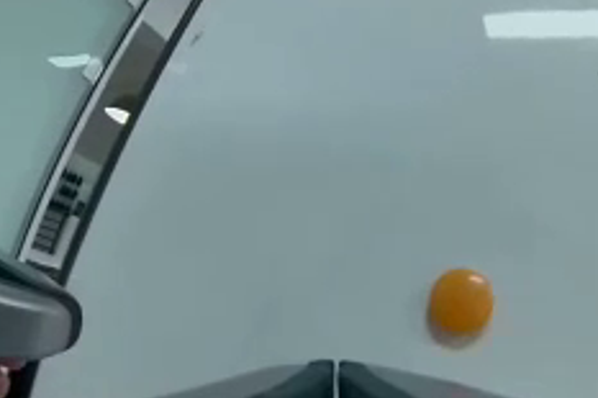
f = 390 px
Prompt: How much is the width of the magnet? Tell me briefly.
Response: Probably around 31 mm.

